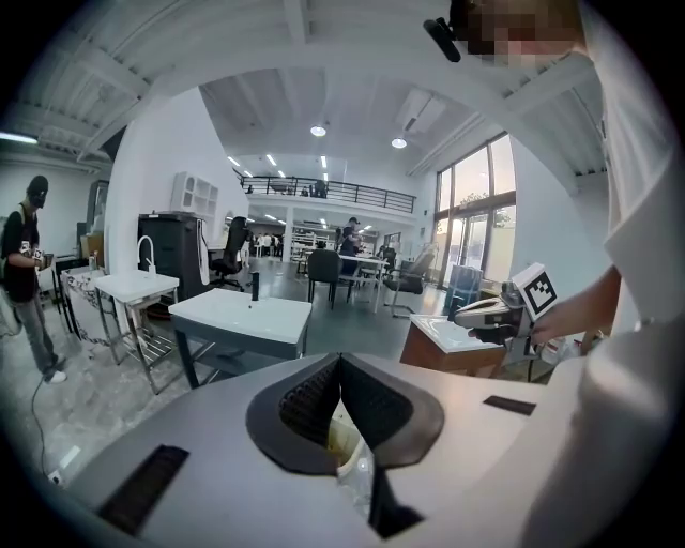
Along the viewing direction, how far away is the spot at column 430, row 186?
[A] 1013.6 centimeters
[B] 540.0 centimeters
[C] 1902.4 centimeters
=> B
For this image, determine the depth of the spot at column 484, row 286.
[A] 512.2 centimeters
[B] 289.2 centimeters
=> B
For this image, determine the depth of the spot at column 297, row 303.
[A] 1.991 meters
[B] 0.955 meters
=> B
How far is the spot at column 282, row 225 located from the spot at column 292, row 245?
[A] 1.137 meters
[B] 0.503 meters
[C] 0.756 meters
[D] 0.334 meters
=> A
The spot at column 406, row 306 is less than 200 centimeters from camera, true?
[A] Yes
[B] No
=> B
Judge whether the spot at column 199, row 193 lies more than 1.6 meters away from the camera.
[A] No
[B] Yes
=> B
